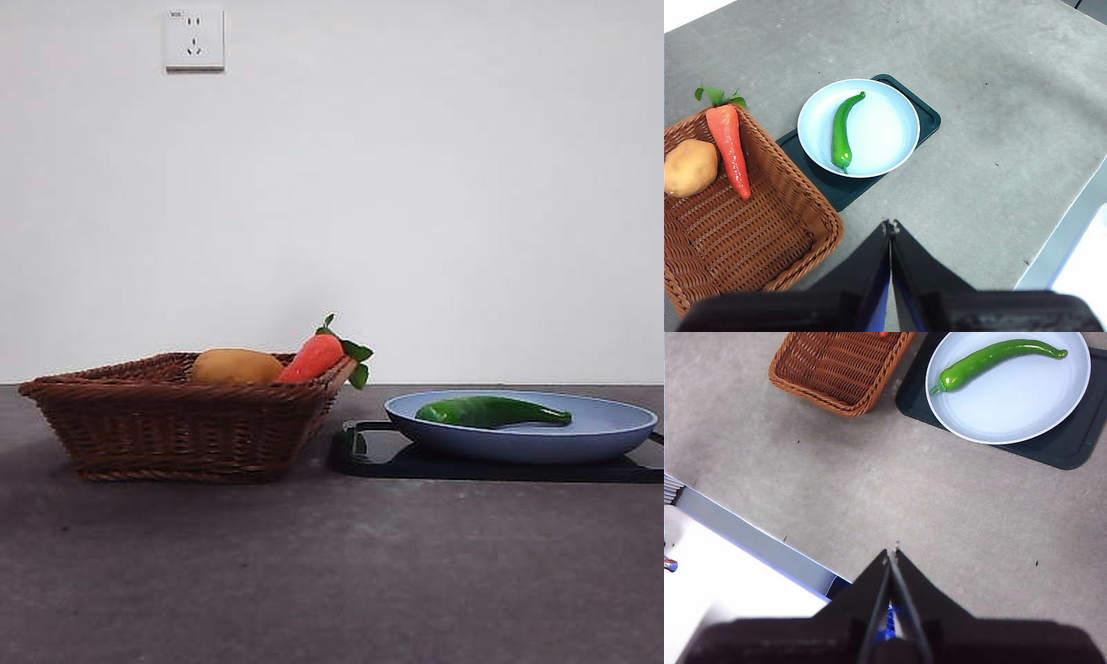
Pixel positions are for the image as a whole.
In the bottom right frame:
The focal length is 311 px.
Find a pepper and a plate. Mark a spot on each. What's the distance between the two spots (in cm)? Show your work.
Pepper: pixel (990, 360), depth ≈ 41.1 cm
Plate: pixel (1010, 408), depth ≈ 41.0 cm
Difference across the image ≈ 6.9 cm
Depth difference = 41.1 - 41.0 = 0.1 cm
Distance = √(difference across the image² + depth difference²) = √(6.9² + 0.1²) = 6.9 cm
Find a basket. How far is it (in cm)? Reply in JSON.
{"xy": [836, 366], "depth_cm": 51.1}
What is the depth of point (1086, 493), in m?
0.365
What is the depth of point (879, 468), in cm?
45.4
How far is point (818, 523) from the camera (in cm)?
46.2
